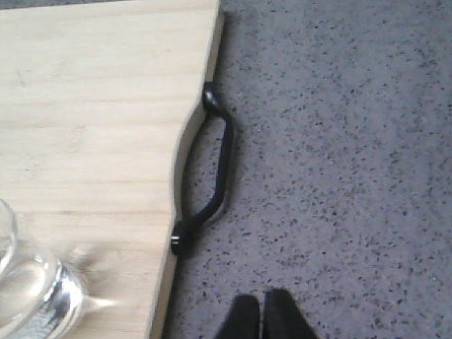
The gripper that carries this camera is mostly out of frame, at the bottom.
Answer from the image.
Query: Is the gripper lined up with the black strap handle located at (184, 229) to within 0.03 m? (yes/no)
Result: No
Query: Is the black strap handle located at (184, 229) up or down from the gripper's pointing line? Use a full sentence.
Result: In the gripper frame, the vertical direction toward the black strap handle located at (184, 229) is down.
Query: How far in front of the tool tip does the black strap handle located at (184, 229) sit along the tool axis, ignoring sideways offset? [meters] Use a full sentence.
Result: Ignoring sideways offset, the black strap handle located at (184, 229) is ahead of the fingertips along the gripper's pointing direction by 0.129 m.
